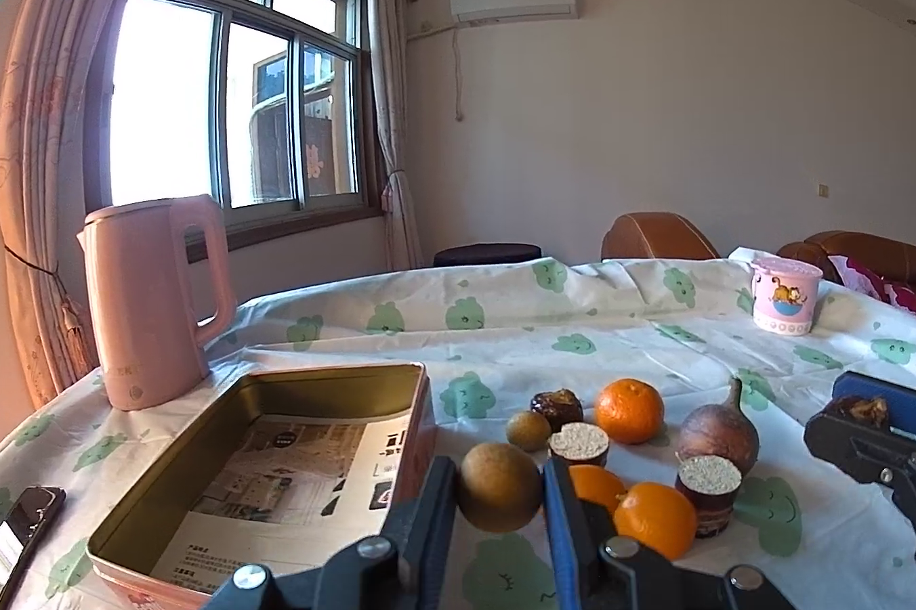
**The pink cup: which way does the small brown round fruit at pixel column 501, row 489 have to move to get there, right or left?
A) left
B) right**
B

**Is the small brown round fruit at pixel column 501, row 489 to the right of the pink kettle or to the left of it, in the image?
A) right
B) left**
A

**Versus the pink cup, is the small brown round fruit at pixel column 501, row 489 closer or farther in camera depth?
A) closer
B) farther**
A

**Down or up in the picture: which way must the pink cup go to end up at the small brown round fruit at pixel column 501, row 489?
A) down
B) up**
A

**The pink kettle is the goal: which vertical direction on screen gets the small brown round fruit at pixel column 501, row 489 there?
A) up
B) down**
A

**Seen from the camera, does the small brown round fruit at pixel column 501, row 489 have to move closer or farther to get over to the pink kettle?
A) closer
B) farther**
B

**is a 0.5 inches opening between the fingers too small for the small brown round fruit at pixel column 501, row 489?
A) No
B) Yes**
B

